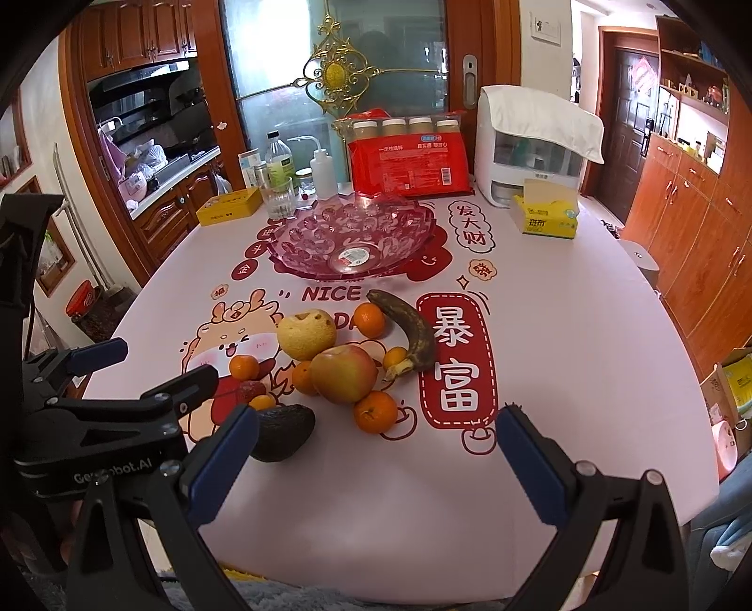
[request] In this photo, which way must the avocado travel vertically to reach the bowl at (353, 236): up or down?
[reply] up
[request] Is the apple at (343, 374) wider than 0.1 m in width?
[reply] No
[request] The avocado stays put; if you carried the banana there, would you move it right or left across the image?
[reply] left
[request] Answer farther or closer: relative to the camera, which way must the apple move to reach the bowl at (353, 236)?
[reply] farther
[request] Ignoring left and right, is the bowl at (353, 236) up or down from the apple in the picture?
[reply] up
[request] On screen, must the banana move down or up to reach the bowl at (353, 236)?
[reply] up
